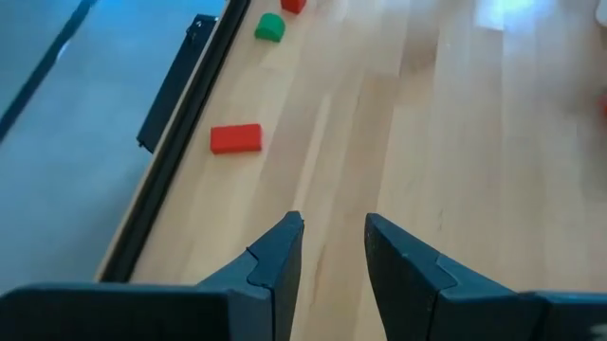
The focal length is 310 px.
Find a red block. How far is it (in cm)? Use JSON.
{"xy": [234, 138], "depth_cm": 37.1}
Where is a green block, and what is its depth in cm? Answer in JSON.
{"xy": [270, 26], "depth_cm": 43.2}
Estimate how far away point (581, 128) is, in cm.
39.5
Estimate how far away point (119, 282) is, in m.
0.312
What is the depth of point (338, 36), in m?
0.451
